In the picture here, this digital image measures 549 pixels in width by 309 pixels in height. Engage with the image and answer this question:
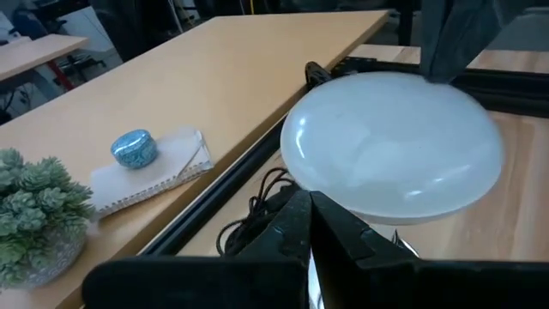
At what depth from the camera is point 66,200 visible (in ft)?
0.957

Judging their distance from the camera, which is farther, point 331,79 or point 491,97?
point 331,79

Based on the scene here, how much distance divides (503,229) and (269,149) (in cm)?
26.5

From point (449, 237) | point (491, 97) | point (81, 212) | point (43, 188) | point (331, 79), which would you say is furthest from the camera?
point (331, 79)

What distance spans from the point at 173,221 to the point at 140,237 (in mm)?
70

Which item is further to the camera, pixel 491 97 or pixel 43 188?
pixel 491 97

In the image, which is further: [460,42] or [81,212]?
[81,212]

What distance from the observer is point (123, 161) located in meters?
0.413

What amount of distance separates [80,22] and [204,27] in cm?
253.8

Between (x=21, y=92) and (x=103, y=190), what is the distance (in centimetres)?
296.2

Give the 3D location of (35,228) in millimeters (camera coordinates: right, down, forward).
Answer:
(-225, 67, 256)

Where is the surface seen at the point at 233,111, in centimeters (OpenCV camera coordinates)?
(-8.1, -8.6, 51.9)

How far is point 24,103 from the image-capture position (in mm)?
2487

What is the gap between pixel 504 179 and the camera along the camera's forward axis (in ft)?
0.919

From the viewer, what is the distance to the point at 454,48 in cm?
11.8

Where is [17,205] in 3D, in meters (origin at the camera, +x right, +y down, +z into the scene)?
(-0.234, 0.044, 0.248)

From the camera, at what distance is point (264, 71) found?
0.623 m

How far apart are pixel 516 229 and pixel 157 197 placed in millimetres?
401

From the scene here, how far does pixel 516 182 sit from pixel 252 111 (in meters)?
0.381

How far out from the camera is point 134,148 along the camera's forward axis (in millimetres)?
410

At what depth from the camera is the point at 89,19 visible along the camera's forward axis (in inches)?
109.80

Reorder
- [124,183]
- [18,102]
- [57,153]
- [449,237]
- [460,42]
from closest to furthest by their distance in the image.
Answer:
1. [460,42]
2. [449,237]
3. [124,183]
4. [57,153]
5. [18,102]

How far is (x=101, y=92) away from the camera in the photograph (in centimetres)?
76.7
